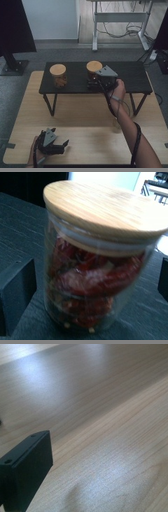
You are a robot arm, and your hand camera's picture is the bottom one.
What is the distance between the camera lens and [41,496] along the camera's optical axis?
0.122 meters

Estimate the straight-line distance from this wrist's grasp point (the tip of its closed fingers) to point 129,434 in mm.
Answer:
42

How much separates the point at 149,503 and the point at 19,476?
90 mm

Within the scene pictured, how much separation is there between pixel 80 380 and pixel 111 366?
58 mm

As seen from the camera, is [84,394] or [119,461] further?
[84,394]

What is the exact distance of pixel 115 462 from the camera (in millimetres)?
129

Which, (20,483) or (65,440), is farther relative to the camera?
(65,440)

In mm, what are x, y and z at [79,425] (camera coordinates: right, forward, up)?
(-4, 165, 3)

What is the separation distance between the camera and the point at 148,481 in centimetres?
11.4

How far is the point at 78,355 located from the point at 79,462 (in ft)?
0.698

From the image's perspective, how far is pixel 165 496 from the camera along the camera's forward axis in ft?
0.345

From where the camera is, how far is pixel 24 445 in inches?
3.21

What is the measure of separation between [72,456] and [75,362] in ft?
0.594

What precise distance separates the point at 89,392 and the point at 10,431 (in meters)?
0.103

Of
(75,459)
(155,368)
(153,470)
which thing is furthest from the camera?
(155,368)

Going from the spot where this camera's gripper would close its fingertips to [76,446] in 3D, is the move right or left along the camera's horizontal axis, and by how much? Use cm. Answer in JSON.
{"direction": "left", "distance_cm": 3.1}

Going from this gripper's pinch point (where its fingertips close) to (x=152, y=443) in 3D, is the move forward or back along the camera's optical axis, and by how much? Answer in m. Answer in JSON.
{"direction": "forward", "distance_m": 0.025}

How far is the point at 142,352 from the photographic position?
0.828 feet

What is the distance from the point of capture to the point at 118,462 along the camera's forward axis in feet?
0.425

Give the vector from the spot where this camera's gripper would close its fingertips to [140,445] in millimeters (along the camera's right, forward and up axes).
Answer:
(28, 26, -10)

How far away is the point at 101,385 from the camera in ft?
0.674

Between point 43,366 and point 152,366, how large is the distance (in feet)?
0.585

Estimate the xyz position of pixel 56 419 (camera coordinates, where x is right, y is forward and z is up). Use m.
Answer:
(-0.030, 0.176, 0.010)

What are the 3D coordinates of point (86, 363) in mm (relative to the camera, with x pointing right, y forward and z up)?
(5, 251, 106)

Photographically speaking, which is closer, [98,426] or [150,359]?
[98,426]

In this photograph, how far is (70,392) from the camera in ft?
0.674

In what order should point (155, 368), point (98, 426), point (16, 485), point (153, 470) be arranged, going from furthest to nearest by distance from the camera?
point (155, 368) > point (98, 426) > point (153, 470) > point (16, 485)
